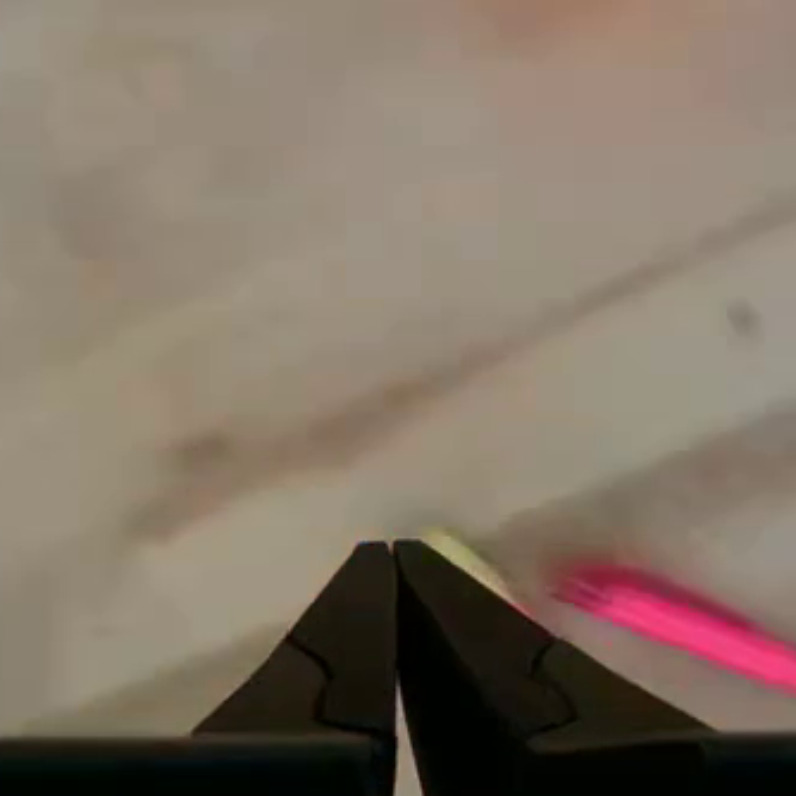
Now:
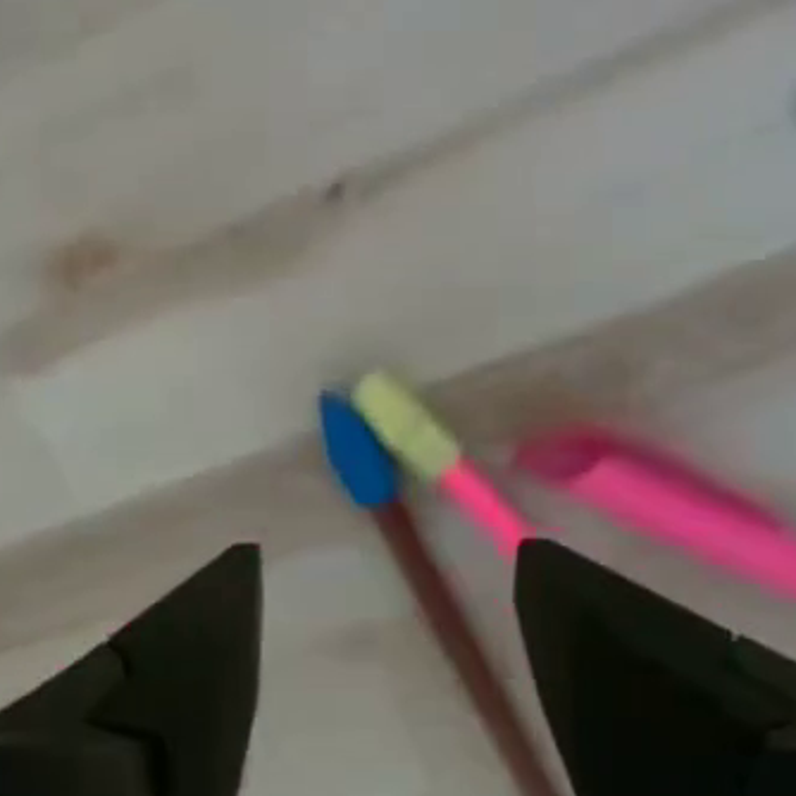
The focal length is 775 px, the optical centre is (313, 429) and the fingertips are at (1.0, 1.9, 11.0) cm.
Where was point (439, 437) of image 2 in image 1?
[490, 573]
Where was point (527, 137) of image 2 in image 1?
[540, 350]
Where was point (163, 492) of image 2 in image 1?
[269, 628]
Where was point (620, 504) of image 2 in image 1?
[639, 621]
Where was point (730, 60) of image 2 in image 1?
[680, 293]
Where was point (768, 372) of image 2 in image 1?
[739, 512]
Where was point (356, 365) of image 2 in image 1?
[420, 519]
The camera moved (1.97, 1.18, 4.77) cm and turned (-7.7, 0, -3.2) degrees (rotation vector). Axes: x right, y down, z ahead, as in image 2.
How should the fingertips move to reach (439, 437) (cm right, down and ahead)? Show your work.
Same point in image 1: (490, 573)
Lens distortion: small
Without the rotation = (490, 573) rotated by (7.7, 0, 3.2) degrees = (482, 477)
Disparity in x = 482 − 439 = 43 px
Pixels from centre = 482 − 313 = 169 px
Depth = (focal length × move right − pixels from centre × move ahead) ÷ disparity = (775 × 1.97 − 169 × 4.77) ÷ 43 = (1526.75 − 806.13) ÷ 43 = 720.62 ÷ 43 = 16.8 cm
Right of the camera = (x − centre x) × depth ÷ focal length = (439 − 313) × 16.8 ÷ 775 = 2.7 cm
Down from the camera = (y − centre y) × depth ÷ focal length = (437 − 429) × 16.8 ÷ 775 = 0.2 cm
From the fingertips = (right, down, depth) − fingertips = (2.7, 0.2, 16.8) − (1.0, 1.9, 11.0) = (1.7, -1.7, 5.8) cm
Between the fingers? no
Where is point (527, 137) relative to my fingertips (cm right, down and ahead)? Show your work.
Same point in image 1: (540, 350)
Lens distortion: small
Without the rotation = (540, 350) rotated by (7.7, 0, 3.2) degrees = (552, 256)
Disparity in y = 256 − 137 = 119 px
Pixels from centre = 256 − 429 = -173 px
Depth = (focal length × move down − pixels from centre × move ahead) ÷ disparity = (775 × 1.18 − (-173) × 4.77) ÷ 119 = (914.5 − (-825.21)) ÷ 119 = 1739.71 ÷ 119 = 14.6 cm
Right of the camera = (x − centre x) × depth ÷ focal length = (527 − 313) × 14.6 ÷ 775 = 4.0 cm
Down from the camera = (y − centre y) × depth ÷ focal length = (137 − 429) × 14.6 ÷ 775 = -5.5 cm
From the fingertips = (right, down, depth) − fingertips = (4.0, -5.5, 14.6) − (1.0, 1.9, 11.0) = (3.0, -7.4, 3.6) cm
Between the fingers? no
